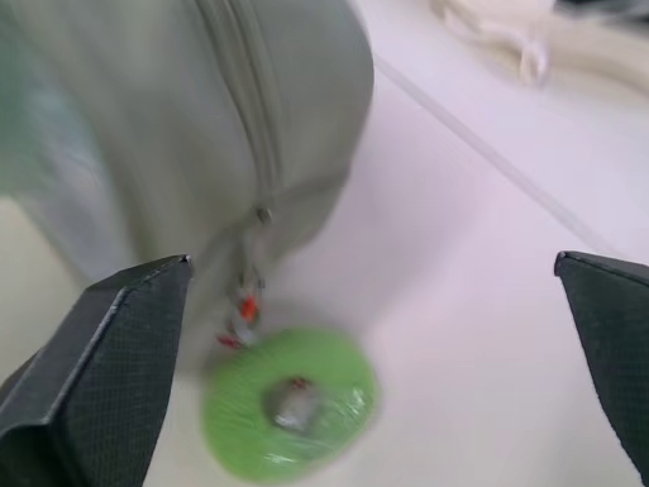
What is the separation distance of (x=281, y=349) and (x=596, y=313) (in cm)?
15.4

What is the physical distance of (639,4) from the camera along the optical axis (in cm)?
34.3

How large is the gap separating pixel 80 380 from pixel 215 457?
0.150 metres

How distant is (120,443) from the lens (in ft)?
0.223

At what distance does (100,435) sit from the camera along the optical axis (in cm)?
6.3

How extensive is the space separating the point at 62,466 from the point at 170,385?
0.101ft

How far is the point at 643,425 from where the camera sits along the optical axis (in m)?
0.074

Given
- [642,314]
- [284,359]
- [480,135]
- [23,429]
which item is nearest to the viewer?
[23,429]

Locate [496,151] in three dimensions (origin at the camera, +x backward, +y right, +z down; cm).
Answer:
(-33.9, 11.7, -6.3)

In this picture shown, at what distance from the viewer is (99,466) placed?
0.063m

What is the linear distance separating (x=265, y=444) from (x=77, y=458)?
0.152 metres

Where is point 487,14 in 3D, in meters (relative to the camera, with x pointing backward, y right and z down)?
(-0.382, 0.125, -0.176)

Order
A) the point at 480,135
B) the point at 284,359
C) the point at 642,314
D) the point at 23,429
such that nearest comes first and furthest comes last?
the point at 23,429 < the point at 642,314 < the point at 284,359 < the point at 480,135

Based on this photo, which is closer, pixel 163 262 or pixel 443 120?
pixel 163 262

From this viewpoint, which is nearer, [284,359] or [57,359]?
[57,359]

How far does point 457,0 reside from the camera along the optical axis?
392 mm

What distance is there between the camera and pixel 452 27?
0.404 meters

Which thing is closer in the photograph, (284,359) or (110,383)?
(110,383)

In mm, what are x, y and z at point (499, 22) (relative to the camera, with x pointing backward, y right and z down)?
(-380, 133, -169)

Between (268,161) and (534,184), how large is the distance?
23.9 centimetres

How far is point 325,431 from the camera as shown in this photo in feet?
0.679

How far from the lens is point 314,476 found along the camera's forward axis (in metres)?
0.197

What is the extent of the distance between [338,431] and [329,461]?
0.012 meters
